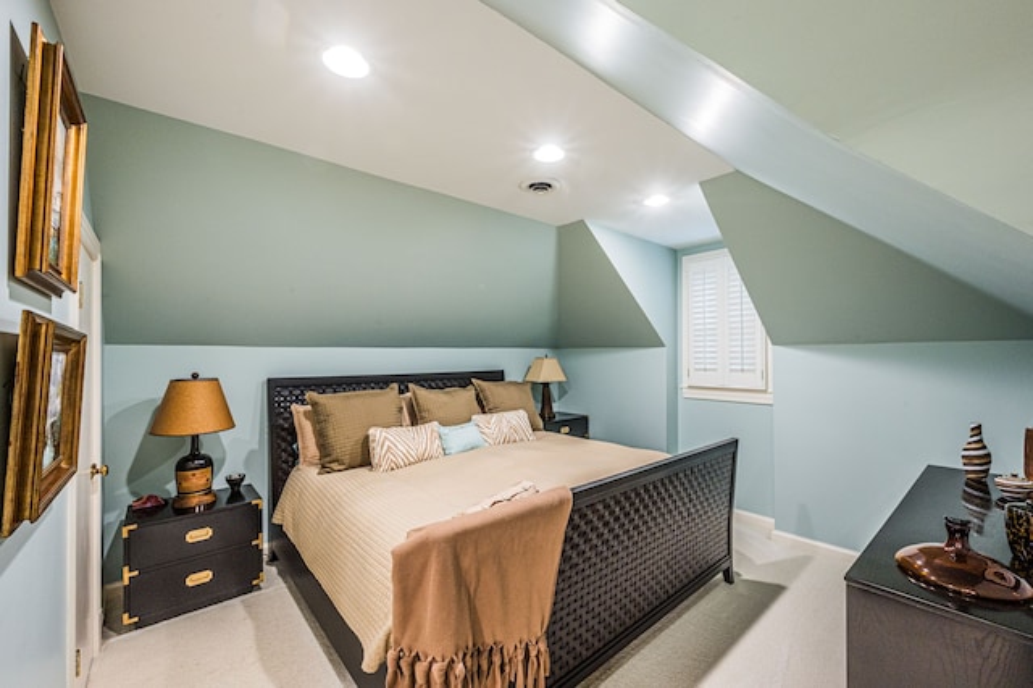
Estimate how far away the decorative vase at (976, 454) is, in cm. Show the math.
Edge pixels: (976, 423), (976, 479)
Physical size: about 25.5 cm
Size in the image = 479 - 423 = 56 px
Focal length: about 450 px
Distance from the camera = focal length * physical size / size in the image = 450 * 25.5 / 56 = 204.9 cm
